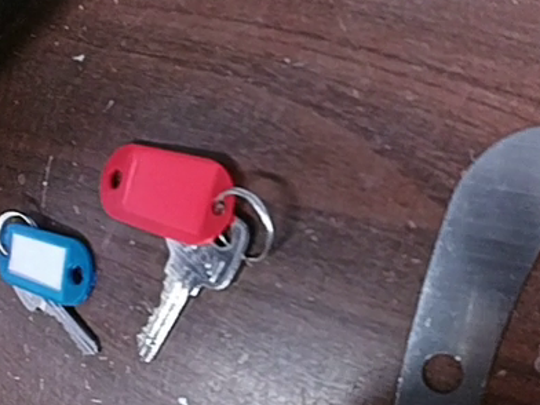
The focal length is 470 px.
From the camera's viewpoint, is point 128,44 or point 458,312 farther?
point 128,44

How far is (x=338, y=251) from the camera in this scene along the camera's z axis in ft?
0.337

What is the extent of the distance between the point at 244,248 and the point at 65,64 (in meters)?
0.101

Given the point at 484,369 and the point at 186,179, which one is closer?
the point at 484,369

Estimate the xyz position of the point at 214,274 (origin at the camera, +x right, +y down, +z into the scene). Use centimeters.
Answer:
(-1.4, 1.8, 11.6)

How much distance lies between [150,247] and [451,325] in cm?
8.2

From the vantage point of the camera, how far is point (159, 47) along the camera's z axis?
0.434 ft

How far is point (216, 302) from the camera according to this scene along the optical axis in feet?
0.385

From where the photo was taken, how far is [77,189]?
145 millimetres

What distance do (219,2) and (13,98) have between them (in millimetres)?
103

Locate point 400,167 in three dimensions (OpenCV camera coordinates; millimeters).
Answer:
(28, -8, 97)

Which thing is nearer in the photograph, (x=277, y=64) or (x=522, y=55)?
(x=522, y=55)

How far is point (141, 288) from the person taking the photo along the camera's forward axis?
0.130 m

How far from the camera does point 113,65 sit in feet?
0.464

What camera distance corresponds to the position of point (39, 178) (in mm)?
157

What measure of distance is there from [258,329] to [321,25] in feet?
0.248

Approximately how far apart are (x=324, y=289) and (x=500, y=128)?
5.2 centimetres

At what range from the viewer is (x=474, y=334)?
87 mm

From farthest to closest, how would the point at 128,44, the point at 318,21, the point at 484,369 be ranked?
the point at 128,44, the point at 318,21, the point at 484,369

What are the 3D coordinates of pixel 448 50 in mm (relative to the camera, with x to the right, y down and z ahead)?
(38, -34, 93)

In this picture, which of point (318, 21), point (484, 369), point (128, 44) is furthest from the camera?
point (128, 44)

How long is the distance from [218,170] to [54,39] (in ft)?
0.326

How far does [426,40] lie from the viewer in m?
0.096
